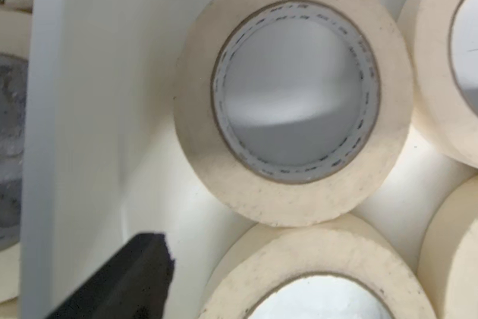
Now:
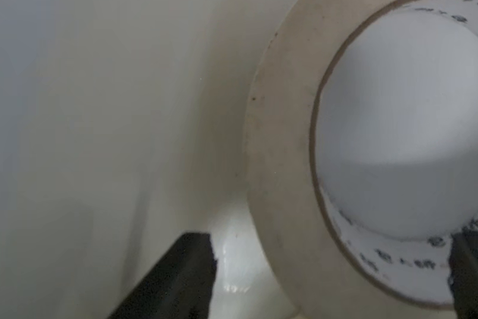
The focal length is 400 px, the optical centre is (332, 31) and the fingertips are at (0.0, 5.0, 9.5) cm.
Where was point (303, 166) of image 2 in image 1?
[212, 126]
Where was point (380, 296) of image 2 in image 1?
[274, 185]
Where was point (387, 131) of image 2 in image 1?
[280, 98]
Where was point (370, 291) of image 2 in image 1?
[268, 184]
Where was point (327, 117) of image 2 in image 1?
[232, 99]
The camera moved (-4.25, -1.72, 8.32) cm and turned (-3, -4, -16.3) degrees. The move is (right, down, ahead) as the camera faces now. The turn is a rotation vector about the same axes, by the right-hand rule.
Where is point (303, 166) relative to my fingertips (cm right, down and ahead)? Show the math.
Same point in image 1: (212, 126)
Lens distortion: small
Corrected for the turn = (212, 126) rotated by (3, 4, 16.3) degrees = (224, 70)
Disparity in y = 70 - 166 = -96 px
Pixels from centre = 70 - 31 = 39 px
Depth = (focal length · move down - pixels from centre · move ahead) / disparity = (400 · (-1.72) - 39 · 8.32) / (-96) = (-688 - 324.48) / (-96) = -1012.48 / (-96) = 10.5 cm
Right of the camera ≈ -0.8 cm
Down from the camera ≈ 3.3 cm
From the fingertips = (right, down, depth) - fingertips = (-0.8, 3.3, 10.5) - (0.0, 5.0, 9.5) = (-0.8, -1.7, 1.0) cm
If I closed now, would that point be between the fingertips? no
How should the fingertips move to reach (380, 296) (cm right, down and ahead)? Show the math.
Same point in image 1: (274, 185)
Lens distortion: small
Corrected for the turn = (274, 185) rotated by (3, 4, 16.3) degrees = (266, 142)
Disparity in y = 142 - 296 = -154 px
Pixels from centre = 142 - 31 = 111 px
Depth = (focal length · move down - pixels from centre · move ahead) / disparity = (400 · (-1.72) - 111 · 8.32) / (-154) = (-688 - 923.52) / (-154) = -1611.52 / (-154) = 10.5 cm
Right of the camera ≈ 1.3 cm
Down from the camera ≈ 6.5 cm
From the fingertips = (right, down, depth) - fingertips = (1.3, 6.5, 10.5) - (0.0, 5.0, 9.5) = (1.3, 1.5, 1.0) cm
If I closed now, would that point be between the fingertips? maybe
